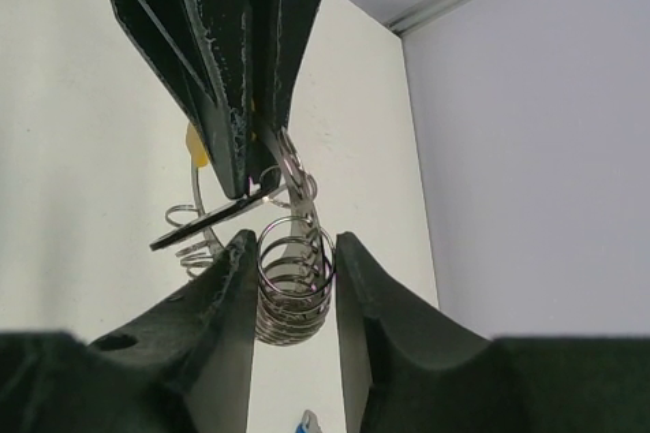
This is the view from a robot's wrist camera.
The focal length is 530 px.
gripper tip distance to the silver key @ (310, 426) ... 43 centimeters
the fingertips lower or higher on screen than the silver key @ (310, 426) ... higher
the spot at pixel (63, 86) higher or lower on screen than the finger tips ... higher
